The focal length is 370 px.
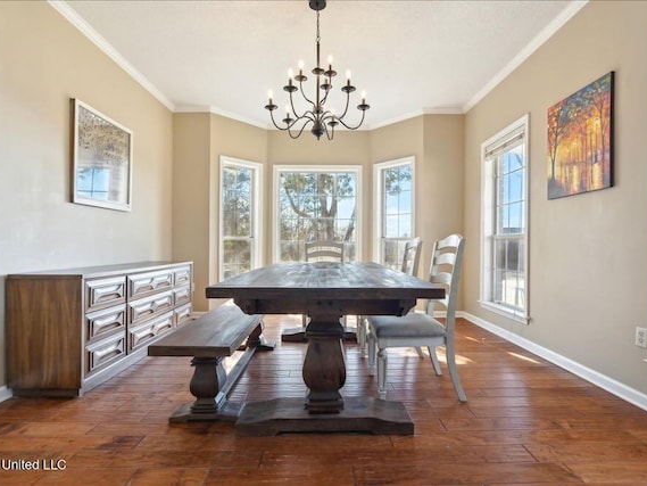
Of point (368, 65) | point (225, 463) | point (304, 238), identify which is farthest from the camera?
point (304, 238)

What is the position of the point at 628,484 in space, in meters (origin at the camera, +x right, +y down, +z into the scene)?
(1.19, 0.94, 1.41)

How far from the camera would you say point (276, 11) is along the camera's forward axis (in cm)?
276

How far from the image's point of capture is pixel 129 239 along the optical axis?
12.1ft

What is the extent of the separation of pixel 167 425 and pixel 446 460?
137 cm

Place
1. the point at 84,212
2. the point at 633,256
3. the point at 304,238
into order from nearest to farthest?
the point at 633,256 < the point at 84,212 < the point at 304,238

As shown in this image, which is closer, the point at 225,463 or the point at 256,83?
the point at 225,463

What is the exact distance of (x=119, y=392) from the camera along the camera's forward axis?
7.71ft

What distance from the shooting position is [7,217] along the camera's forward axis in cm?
223

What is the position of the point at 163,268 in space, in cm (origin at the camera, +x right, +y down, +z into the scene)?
(-141, 22, 329)

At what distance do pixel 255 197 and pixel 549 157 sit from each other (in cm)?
359

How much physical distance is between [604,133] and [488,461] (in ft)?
6.98

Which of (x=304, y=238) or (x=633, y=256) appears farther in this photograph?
(x=304, y=238)

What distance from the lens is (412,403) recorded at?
213cm

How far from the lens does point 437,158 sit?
469 cm

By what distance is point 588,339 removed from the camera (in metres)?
2.52

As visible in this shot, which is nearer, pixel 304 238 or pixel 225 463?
pixel 225 463

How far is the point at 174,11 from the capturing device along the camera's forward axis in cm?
278

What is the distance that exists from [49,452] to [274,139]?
4.41m

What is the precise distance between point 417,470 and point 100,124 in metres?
3.38

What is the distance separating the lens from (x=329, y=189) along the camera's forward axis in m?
5.38

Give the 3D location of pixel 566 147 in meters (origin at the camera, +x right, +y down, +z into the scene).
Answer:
(1.82, -0.71, 2.72)

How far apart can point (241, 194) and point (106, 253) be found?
2.15 metres
